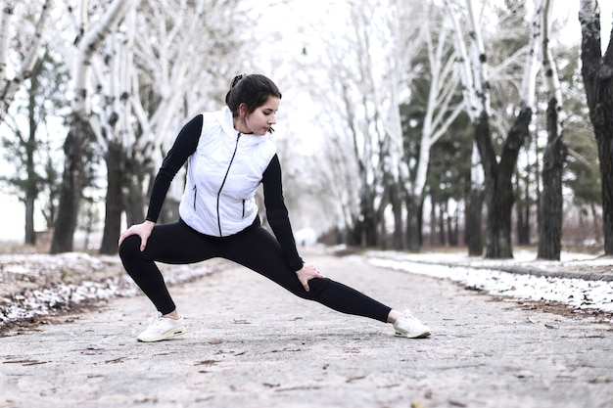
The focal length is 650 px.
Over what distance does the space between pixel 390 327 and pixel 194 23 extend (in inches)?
576

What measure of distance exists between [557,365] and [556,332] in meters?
1.33

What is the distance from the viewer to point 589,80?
9898 mm

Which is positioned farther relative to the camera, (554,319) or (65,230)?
(65,230)

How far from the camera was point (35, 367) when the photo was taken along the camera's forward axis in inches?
148

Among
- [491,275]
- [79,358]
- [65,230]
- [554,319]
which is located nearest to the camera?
[79,358]

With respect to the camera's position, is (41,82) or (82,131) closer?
(82,131)

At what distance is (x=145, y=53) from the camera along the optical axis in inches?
936

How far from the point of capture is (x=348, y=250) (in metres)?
36.7

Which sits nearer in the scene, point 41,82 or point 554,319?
point 554,319

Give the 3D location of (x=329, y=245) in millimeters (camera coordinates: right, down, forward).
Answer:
(2750, 4915, 77750)

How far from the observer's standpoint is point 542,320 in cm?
523

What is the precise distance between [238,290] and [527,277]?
4561mm

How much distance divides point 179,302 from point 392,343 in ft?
16.5

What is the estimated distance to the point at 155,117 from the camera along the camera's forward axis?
18.8 meters

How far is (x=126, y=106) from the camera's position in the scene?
673 inches

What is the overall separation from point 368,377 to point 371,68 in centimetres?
2372

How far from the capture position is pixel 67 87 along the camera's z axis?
125ft

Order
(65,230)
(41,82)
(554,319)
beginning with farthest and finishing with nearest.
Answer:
(41,82) > (65,230) > (554,319)

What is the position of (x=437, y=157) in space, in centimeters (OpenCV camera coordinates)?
(769, -276, 3825)

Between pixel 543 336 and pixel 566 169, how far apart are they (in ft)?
103

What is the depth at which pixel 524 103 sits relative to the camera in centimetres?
1373

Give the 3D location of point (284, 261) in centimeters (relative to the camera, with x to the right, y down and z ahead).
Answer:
(-15, 40, 448)
